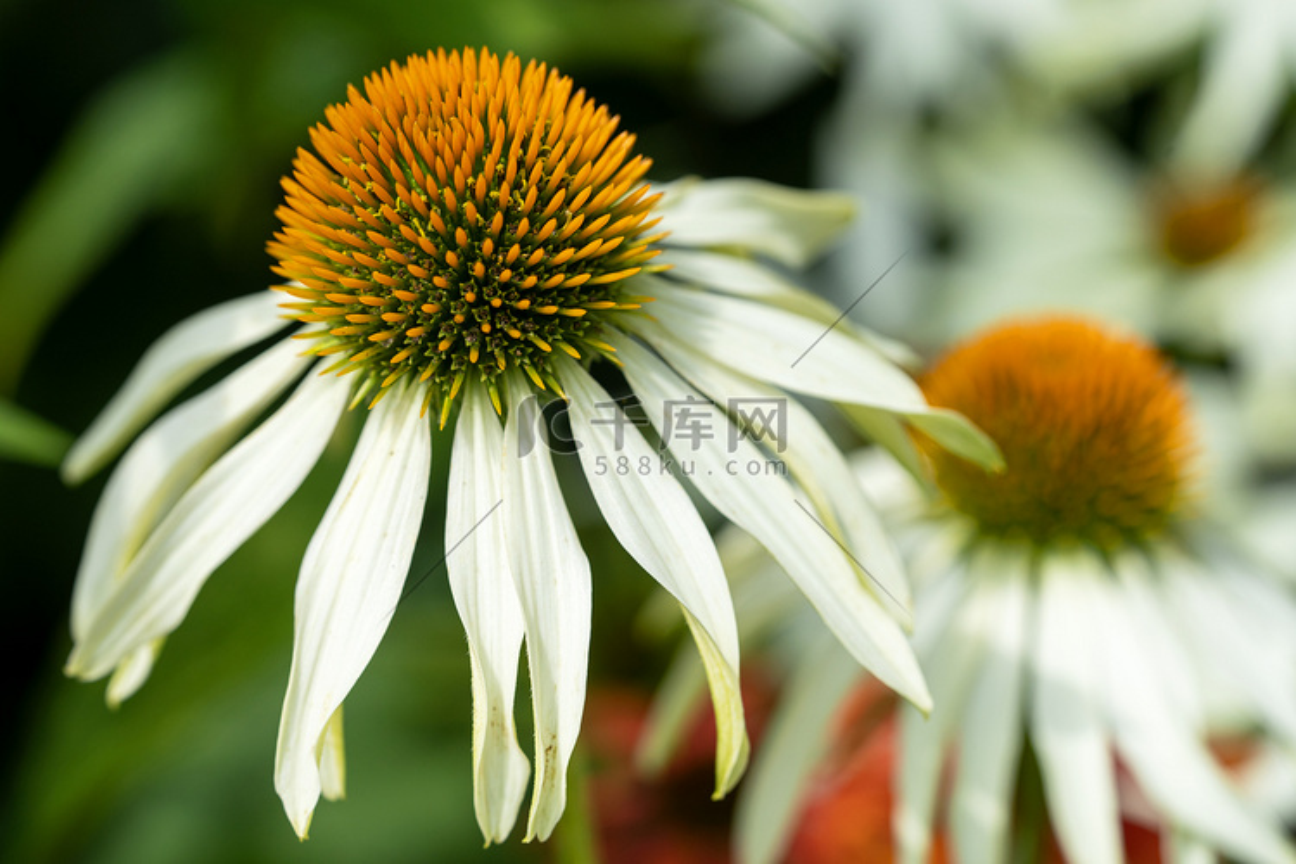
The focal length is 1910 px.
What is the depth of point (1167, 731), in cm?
19.3
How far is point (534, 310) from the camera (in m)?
0.172
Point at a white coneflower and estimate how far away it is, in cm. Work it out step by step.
Pixel: (465, 334)
Endpoints: (92, 534), (866, 341)
Apparent span = √((866 − 92)² + (534 − 341)²) = 798 px
Real span ≈ 7.3 cm
Distance = focal length × real span ÷ apparent span = 1910 × 7.3 ÷ 798 = 17.5 cm
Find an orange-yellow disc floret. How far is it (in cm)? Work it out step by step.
Pixel: (462, 222)
Endpoints: (279, 273), (648, 166)
Apparent span = √((648 − 279)² + (273 − 166)²) = 384 px
Real span ≈ 3.5 cm
Distance = focal length × real span ÷ apparent span = 1910 × 3.5 ÷ 384 = 17.4 cm
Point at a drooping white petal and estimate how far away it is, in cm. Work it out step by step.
Pixel: (546, 602)
Endpoints: (526, 387), (546, 837)
Apparent span = √((546 − 526)² + (837 − 387)²) = 450 px
Real span ≈ 3.7 cm
Distance = focal length × real span ÷ apparent span = 1910 × 3.7 ÷ 450 = 15.7 cm
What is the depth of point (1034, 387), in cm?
21.6
